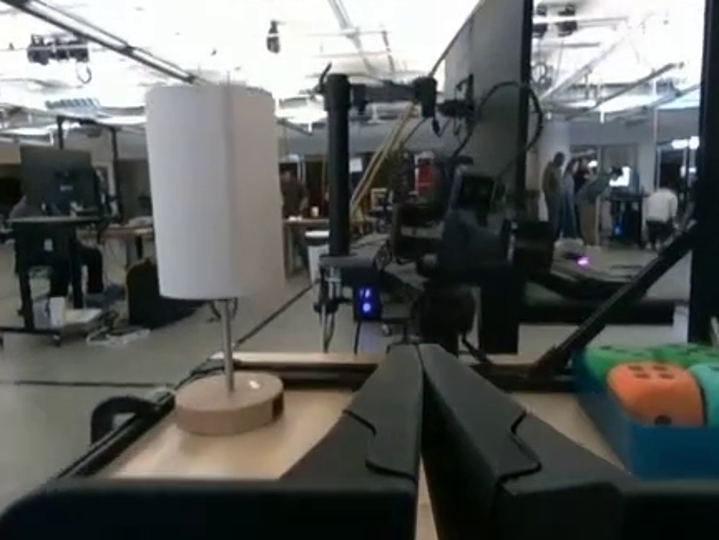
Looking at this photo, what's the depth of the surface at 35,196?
419.4 cm
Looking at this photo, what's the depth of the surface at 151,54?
545.4 cm
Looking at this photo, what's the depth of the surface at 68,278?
444.6 cm
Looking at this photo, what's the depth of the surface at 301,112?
532.6 cm
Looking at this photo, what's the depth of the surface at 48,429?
285.1 cm
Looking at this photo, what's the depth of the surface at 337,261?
116.8 cm
